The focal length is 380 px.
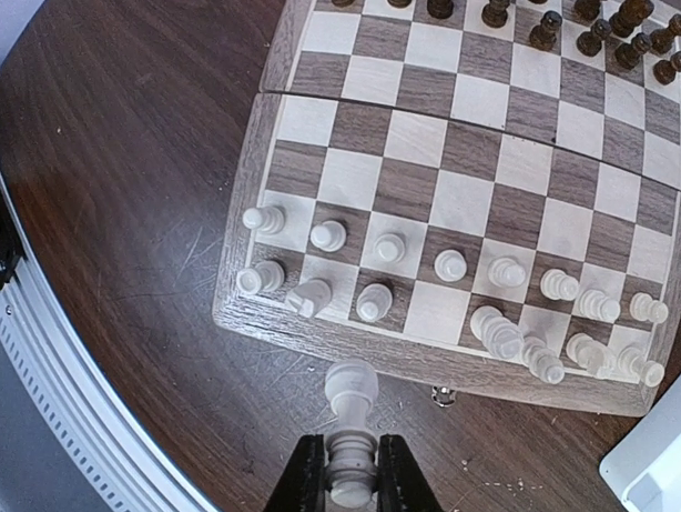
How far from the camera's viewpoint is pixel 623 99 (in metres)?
0.17

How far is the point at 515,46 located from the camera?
0.18 metres

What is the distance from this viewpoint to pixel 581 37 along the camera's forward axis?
16.6 centimetres

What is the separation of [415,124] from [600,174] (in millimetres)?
110

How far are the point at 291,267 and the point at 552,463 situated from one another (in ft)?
0.73

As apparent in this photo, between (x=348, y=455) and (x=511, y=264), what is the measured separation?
0.12 meters

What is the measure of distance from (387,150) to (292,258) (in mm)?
78

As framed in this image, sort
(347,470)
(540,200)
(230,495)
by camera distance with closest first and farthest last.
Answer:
(347,470) → (540,200) → (230,495)

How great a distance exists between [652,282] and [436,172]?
0.487 ft

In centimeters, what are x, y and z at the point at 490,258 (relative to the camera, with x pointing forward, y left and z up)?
(18.7, -7.9, -0.1)

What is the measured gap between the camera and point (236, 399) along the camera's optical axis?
0.24 metres

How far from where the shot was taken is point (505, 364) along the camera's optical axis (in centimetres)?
18.8

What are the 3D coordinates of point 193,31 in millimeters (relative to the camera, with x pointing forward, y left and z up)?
(241, 115, 173)

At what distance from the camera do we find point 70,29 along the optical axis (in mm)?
269

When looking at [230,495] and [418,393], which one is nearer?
[418,393]

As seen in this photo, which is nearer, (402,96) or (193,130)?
(402,96)

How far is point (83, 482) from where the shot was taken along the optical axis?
277 millimetres

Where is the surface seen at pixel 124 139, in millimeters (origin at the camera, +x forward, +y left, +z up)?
(254, 170, 91)

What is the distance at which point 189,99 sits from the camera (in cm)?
24.3

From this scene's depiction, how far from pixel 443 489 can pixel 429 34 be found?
0.955ft

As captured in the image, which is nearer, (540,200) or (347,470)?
(347,470)

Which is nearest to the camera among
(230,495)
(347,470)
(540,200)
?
(347,470)

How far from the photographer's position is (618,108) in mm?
169
